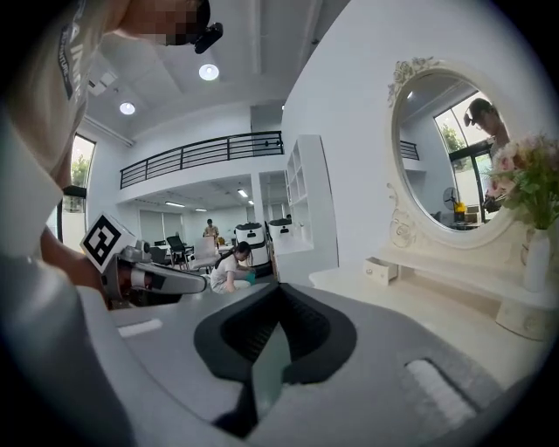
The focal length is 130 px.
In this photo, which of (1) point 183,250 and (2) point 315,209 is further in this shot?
(1) point 183,250

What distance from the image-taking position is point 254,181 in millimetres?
3170

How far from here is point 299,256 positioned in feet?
3.867

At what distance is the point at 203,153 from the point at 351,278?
422.2 cm

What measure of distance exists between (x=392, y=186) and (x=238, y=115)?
4.568 m

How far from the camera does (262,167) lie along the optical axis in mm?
3179

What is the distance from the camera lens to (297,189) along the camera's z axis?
5.544 ft

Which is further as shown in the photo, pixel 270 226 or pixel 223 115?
pixel 223 115

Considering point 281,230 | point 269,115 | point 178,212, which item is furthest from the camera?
point 178,212

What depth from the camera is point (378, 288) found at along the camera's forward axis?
0.394m

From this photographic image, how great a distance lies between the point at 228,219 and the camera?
5775 millimetres

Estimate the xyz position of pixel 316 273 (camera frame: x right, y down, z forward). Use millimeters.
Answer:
(192, 282, 660)

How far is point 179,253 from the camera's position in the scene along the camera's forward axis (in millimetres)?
2611

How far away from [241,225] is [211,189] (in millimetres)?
2209

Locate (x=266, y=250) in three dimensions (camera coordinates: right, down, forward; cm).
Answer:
(-26.4, 58.0, 253.6)

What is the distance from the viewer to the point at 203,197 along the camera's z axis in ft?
14.424

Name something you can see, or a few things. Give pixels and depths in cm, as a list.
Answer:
- small drawer (382, 270): 41.8 cm

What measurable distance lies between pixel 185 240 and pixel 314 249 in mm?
6470
